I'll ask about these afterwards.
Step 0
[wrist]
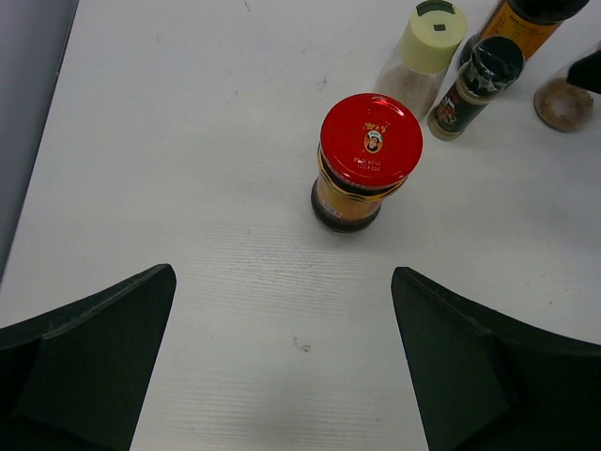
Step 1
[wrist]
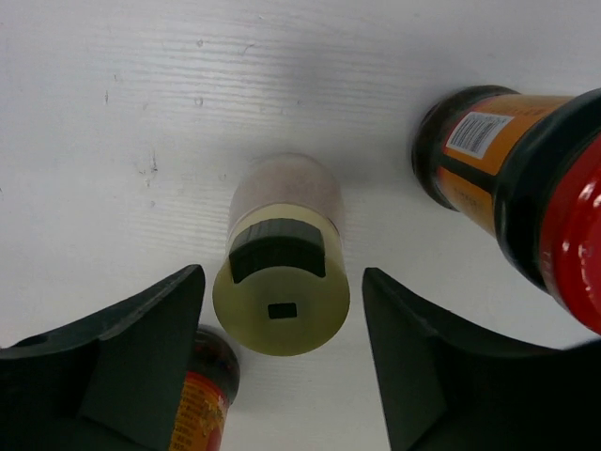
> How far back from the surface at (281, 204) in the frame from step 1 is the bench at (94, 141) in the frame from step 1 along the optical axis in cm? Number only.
6.7
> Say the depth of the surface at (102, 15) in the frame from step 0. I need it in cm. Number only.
40.7
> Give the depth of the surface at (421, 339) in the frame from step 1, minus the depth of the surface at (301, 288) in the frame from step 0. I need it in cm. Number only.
-25.4
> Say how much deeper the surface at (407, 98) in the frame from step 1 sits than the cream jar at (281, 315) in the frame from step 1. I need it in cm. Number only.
7.5
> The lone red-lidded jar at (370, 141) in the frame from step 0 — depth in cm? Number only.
22.6
